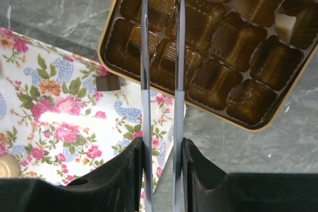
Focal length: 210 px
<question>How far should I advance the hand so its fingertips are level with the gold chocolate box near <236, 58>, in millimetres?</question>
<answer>107 mm</answer>
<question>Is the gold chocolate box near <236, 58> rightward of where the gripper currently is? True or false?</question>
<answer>True</answer>
